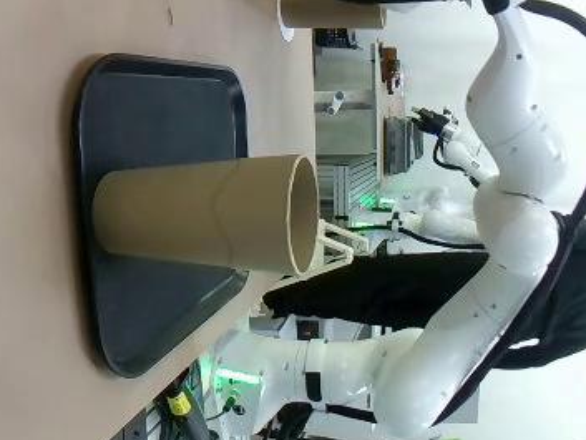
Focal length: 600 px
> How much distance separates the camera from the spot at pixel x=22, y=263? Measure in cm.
36.5 cm or so.
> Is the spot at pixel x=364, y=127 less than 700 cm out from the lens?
yes
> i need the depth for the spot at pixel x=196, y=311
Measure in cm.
The spot at pixel x=196, y=311 sits about 63.4 cm away.
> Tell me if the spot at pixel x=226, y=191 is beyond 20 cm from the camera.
yes
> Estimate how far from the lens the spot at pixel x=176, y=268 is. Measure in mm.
The camera is 601 mm from the spot at pixel x=176, y=268.
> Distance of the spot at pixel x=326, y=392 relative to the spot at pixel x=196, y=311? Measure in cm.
That's roughly 43.7 cm.
